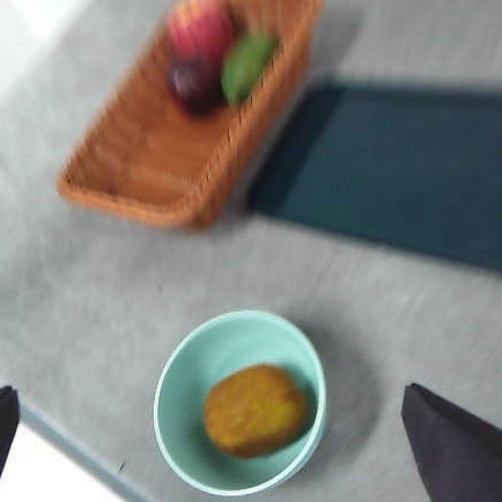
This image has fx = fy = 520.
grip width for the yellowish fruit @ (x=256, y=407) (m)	0.069
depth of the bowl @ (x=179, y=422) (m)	0.366
